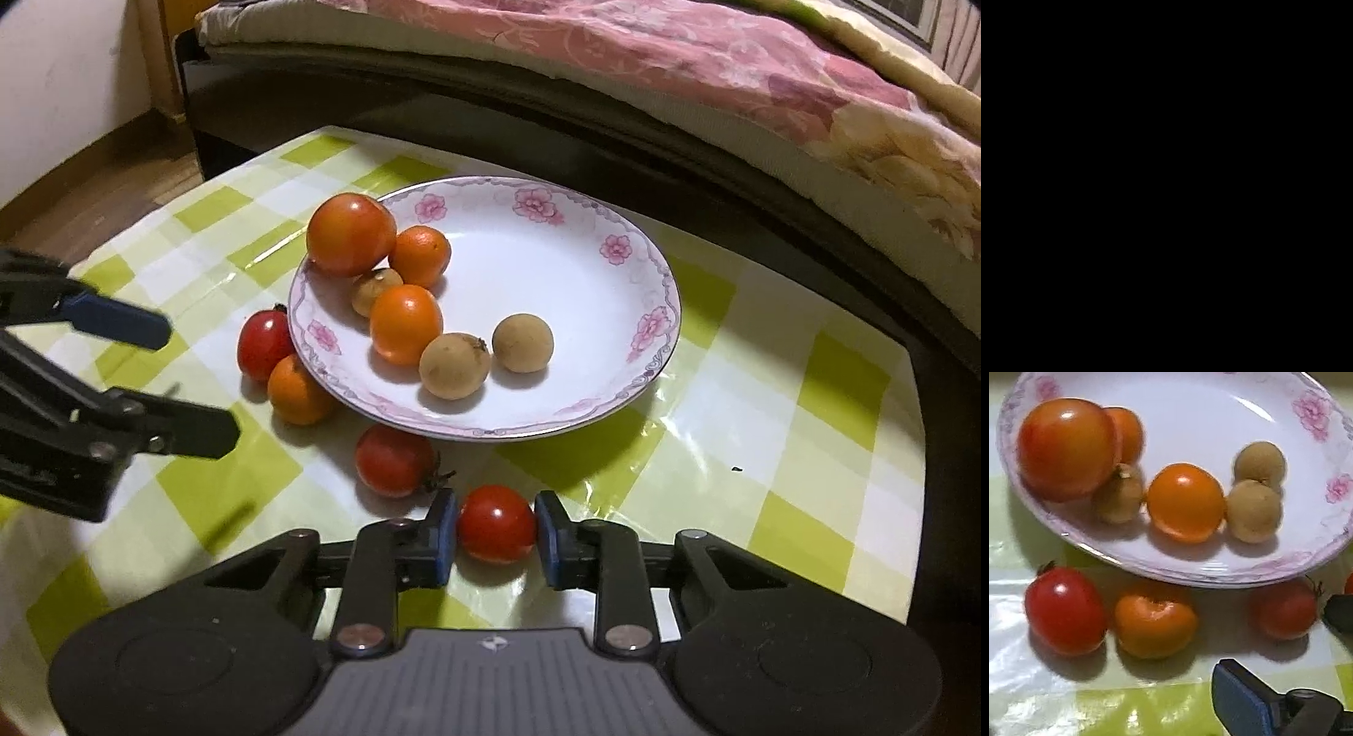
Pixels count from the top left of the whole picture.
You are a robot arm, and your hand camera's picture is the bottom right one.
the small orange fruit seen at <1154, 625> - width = 33 mm
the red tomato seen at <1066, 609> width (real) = 29 mm
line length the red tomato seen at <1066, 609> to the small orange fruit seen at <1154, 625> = 34 mm
